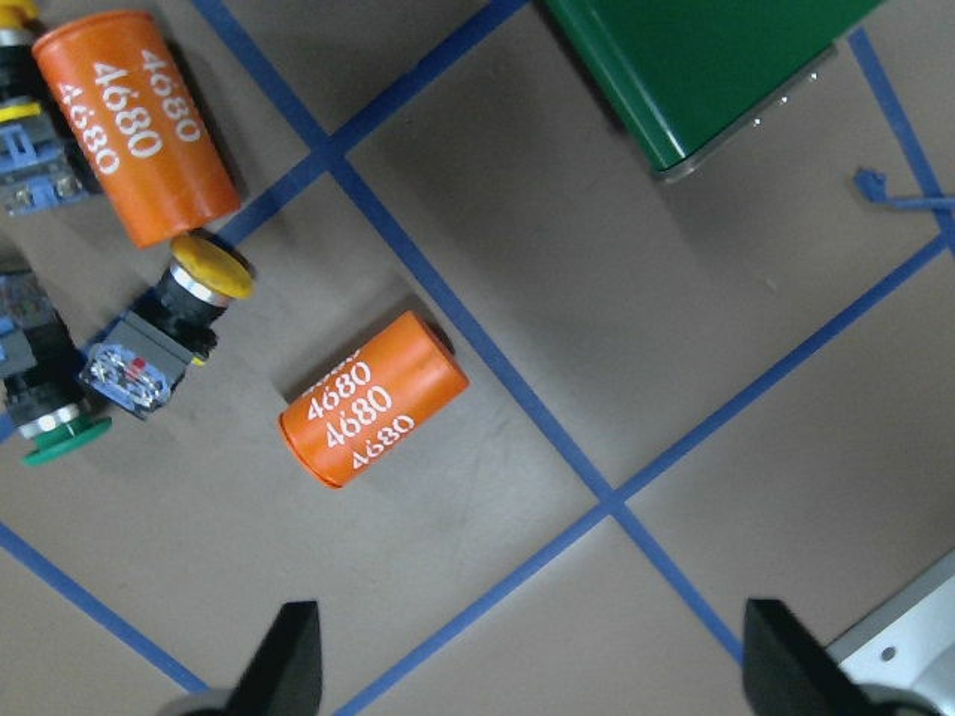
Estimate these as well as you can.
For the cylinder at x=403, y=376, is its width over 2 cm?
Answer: yes
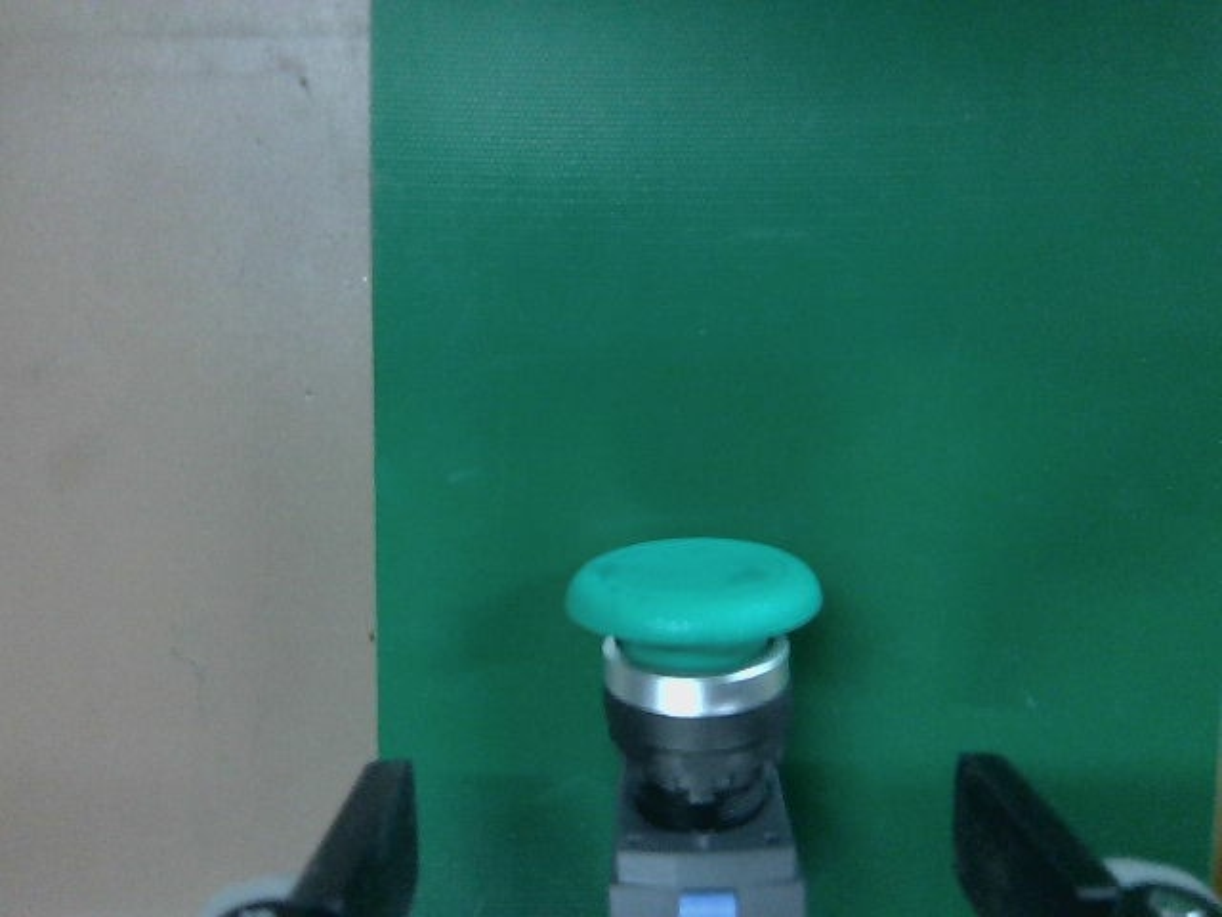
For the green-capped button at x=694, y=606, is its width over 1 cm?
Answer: yes
